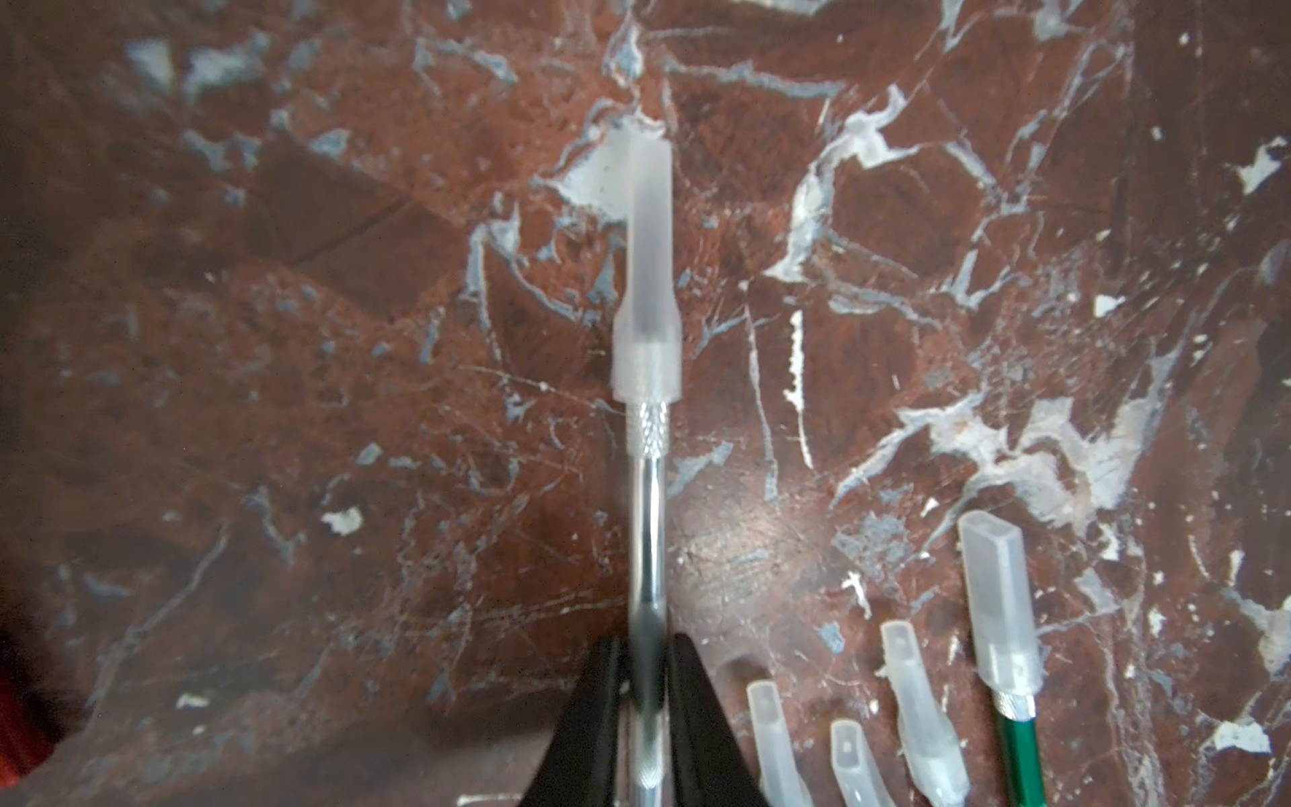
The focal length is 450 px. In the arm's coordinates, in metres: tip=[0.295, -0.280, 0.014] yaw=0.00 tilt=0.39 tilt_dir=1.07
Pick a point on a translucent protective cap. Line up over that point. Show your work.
Translucent protective cap: at (1006, 643)
Going straight down, the gripper lands at: (642, 657)
Offset right in the image ≈ 0.083 m
Offset up in the image ≈ -0.002 m
Image right, in the arm's axes = (cos(yaw), sin(yaw)) = (cos(0.00), sin(0.00)) = (1.000, 0.000)
Image up, in the arm's axes = (-sin(yaw), cos(yaw)) = (0.000, 1.000)
Move = offset right × image right + offset up × image up = 0.083 × (1.000, 0.000) + (-0.002) × (0.000, 1.000) = (0.083, -0.002) m
New position = tip + move = (0.295, -0.280) + (0.083, -0.002) = (0.378, -0.282) m
Distance to move = √(0.083² + (-0.002)²) = 0.083 m
Already lined up (within 0.02 m)? 0.083 ≥ 0.02, so no
